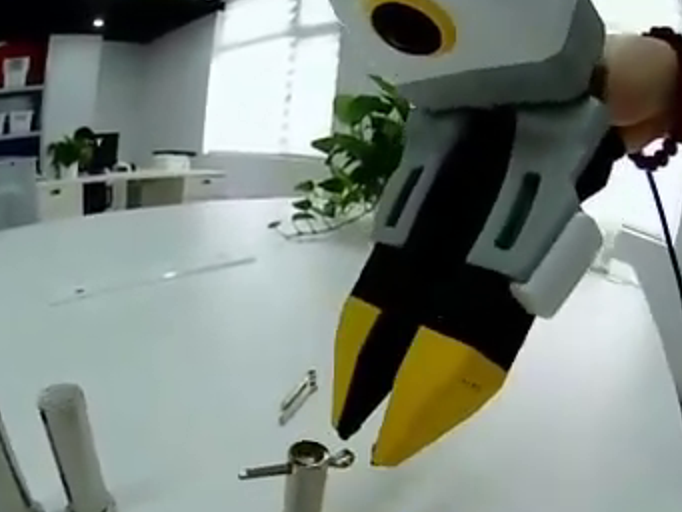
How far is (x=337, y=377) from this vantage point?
5.62 inches

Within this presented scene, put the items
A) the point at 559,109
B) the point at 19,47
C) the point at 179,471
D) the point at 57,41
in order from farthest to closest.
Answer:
the point at 57,41 > the point at 19,47 > the point at 179,471 > the point at 559,109

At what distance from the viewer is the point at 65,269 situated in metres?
0.489

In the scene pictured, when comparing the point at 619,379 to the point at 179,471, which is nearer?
the point at 179,471

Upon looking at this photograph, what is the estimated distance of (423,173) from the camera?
0.153 metres

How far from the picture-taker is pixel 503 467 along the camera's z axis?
0.716ft

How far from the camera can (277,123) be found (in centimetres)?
355.5

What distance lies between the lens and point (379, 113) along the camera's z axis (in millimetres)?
882

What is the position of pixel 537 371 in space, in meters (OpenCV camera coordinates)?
(0.188, 0.099, 0.361)

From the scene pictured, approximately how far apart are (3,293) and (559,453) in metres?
0.580

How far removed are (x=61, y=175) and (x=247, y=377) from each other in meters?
3.376

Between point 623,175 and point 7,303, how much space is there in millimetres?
2533

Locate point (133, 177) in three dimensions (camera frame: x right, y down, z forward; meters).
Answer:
(-1.589, -0.692, 3.017)

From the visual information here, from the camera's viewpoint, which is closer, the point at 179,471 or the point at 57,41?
the point at 179,471

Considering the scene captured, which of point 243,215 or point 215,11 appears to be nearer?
point 243,215

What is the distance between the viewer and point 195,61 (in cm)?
422.1

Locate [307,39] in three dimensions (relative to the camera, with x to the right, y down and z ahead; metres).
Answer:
(-0.234, -1.862, 3.252)

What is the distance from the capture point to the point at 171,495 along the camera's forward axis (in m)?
0.164

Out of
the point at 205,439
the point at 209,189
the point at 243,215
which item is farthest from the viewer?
the point at 209,189

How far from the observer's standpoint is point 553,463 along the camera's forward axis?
0.739 feet

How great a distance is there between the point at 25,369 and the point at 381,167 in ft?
2.346

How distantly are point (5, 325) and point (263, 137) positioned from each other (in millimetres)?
3571

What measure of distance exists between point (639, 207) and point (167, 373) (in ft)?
7.933
